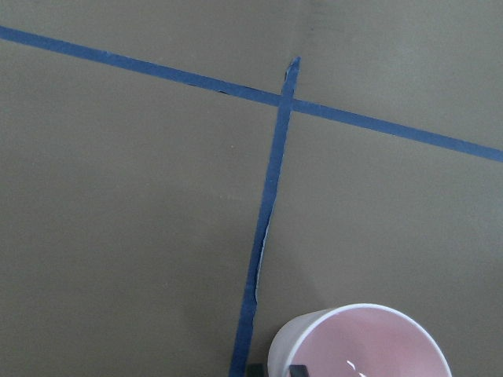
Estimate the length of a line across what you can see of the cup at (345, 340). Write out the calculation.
Real span ≈ 9.0 cm
Opposite edges: (273, 340), (434, 340)
Span in pixels = 434 - 273 = 161 px
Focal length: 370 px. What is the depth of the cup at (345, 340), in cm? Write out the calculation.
Depth = focal length * real span / span in pixels = 370 * 9.0 / 161 = 20.7 cm
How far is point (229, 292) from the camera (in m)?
0.235
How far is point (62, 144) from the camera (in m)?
0.244
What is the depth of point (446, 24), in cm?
31.5
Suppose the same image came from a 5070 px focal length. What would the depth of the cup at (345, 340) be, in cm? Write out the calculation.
Depth = focal length * real span / span in pixels = 5070 * 9.0 / 161 = 283.4 cm
